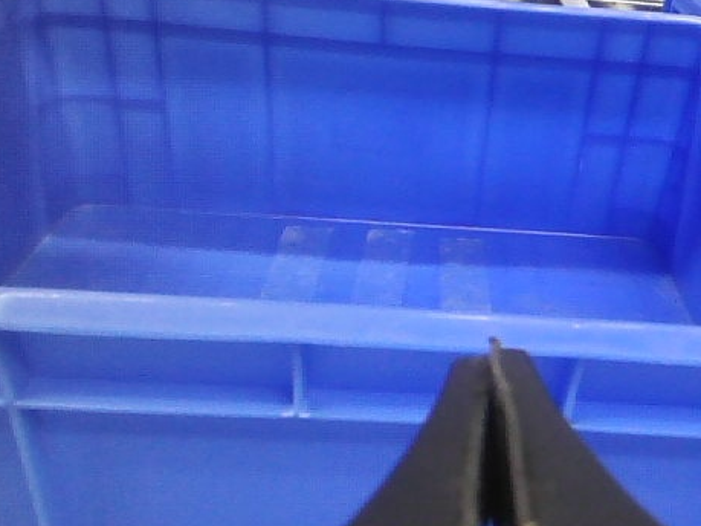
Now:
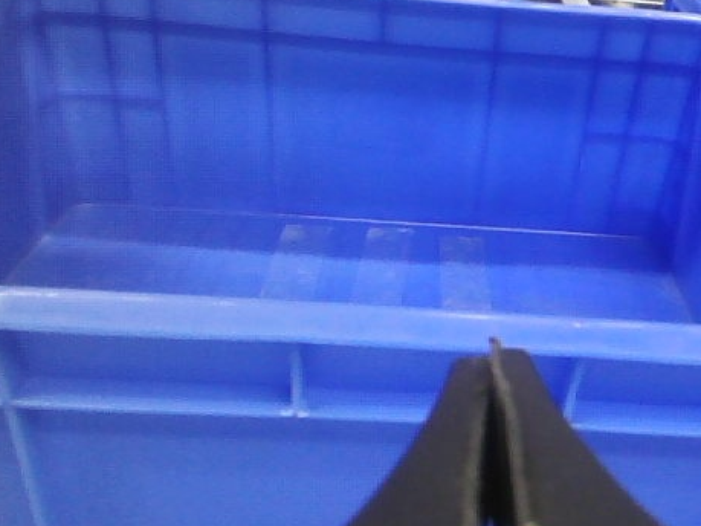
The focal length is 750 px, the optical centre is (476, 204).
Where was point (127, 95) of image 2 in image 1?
[127, 96]
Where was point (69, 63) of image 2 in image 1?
[70, 65]
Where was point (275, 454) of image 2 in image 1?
[276, 455]
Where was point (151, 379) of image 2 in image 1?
[153, 380]
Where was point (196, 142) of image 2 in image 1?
[196, 144]
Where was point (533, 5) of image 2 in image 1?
[533, 7]
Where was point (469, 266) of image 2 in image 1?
[469, 268]
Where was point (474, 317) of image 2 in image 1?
[474, 318]
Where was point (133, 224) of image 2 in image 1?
[133, 225]
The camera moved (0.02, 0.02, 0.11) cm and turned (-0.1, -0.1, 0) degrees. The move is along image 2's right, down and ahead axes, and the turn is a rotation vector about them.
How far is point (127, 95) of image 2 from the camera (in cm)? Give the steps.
Match in image 1: (127, 96)
Lens distortion: small
Without the rotation = (127, 96) rotated by (0.1, 0.1, 0) degrees = (129, 95)
Parallax in x = 129 − 127 = 2 px, too small to triangulate
Depth ≈ 46.9 cm
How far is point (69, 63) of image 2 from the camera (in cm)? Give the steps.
Match in image 1: (70, 65)
Lens distortion: small
Without the rotation = (70, 65) rotated by (0.1, 0.1, 0) degrees = (72, 64)
Parallax in x = 72 − 69 = 3 px, too small to triangulate
Depth ≈ 45.8 cm
